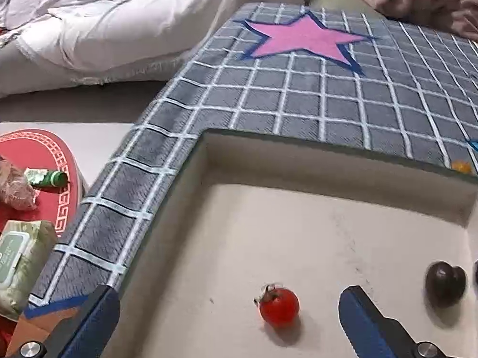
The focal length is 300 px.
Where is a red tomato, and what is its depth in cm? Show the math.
Pixel: (279, 305)
Opposite edges: (265, 321), (290, 290)
Apparent span = √((290 − 265)² + (321 − 290)²) = 40 px
Real span ≈ 2.0 cm
Distance from the camera = focal length × real span ÷ apparent span = 300 × 2.0 ÷ 40 = 15.0 cm
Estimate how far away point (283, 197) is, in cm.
19.5
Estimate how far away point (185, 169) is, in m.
0.182
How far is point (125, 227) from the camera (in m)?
0.197
